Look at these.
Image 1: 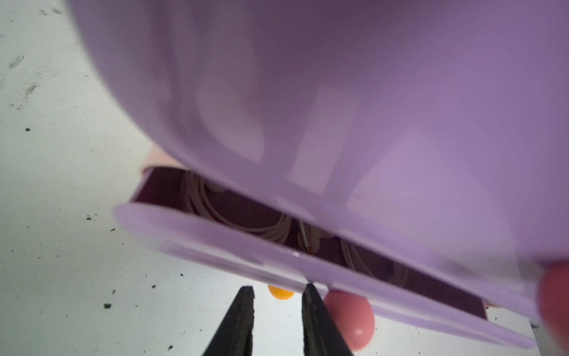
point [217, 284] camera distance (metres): 0.175
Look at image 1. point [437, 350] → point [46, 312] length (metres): 0.405
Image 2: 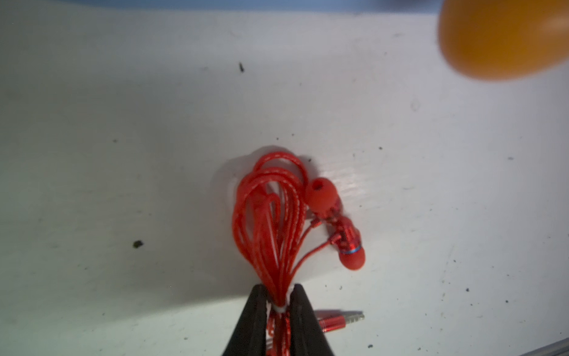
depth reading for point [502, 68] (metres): 0.081
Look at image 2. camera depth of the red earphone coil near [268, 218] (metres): 0.079
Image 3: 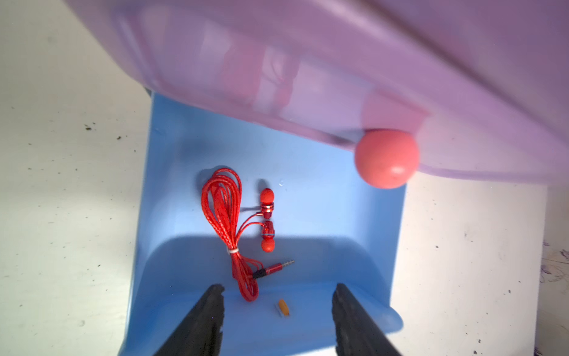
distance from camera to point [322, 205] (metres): 0.209
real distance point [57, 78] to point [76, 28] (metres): 0.033
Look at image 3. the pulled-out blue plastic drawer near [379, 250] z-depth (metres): 0.201
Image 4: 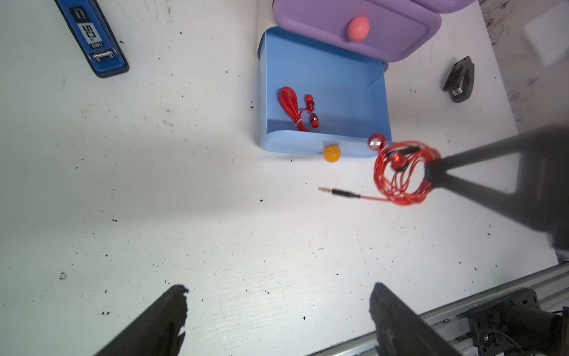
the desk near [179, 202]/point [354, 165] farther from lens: point [354, 165]
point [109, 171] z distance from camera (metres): 0.226
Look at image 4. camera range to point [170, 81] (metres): 0.266
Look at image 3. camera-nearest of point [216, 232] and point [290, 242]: point [216, 232]
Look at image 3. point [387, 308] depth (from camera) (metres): 0.187
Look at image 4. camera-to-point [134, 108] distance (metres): 0.246
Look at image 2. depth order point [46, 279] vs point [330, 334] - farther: point [330, 334]
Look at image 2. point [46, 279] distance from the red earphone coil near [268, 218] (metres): 0.088
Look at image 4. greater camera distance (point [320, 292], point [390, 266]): point [390, 266]
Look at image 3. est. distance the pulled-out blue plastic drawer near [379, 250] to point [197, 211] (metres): 0.170
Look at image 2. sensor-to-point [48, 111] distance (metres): 0.058
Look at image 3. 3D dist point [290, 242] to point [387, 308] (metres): 0.100
